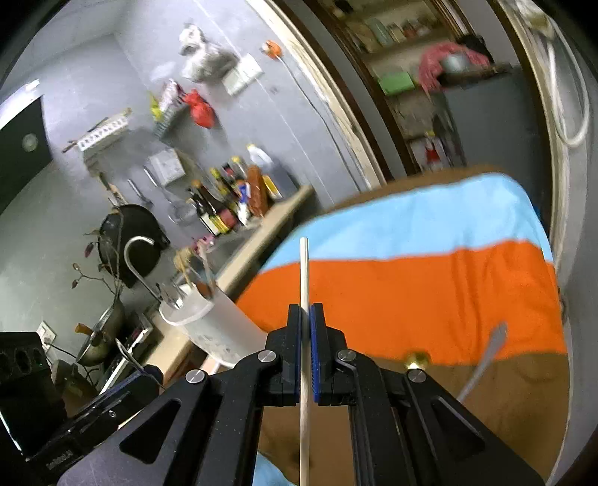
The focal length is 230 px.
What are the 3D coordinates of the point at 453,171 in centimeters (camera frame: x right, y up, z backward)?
(29.7, 15.7, -35.4)

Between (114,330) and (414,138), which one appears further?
(414,138)

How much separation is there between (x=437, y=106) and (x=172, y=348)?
1558 millimetres

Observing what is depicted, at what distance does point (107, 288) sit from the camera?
2.193ft

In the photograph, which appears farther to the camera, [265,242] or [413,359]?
[265,242]

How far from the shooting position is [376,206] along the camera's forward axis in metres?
0.42

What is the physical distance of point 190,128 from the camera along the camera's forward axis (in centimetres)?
89.6

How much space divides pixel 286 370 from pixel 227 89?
92.9 centimetres

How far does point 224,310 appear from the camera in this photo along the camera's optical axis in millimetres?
242

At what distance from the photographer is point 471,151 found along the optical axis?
0.73 m

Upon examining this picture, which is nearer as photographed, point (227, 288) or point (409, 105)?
point (227, 288)

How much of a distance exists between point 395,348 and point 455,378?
7.6cm

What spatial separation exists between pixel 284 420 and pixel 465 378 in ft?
0.62

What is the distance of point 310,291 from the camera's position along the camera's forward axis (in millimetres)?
357

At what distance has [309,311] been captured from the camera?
0.12 m

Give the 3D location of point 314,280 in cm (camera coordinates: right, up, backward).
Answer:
(2.2, -4.6, -36.8)

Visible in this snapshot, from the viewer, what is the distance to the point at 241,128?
0.80m
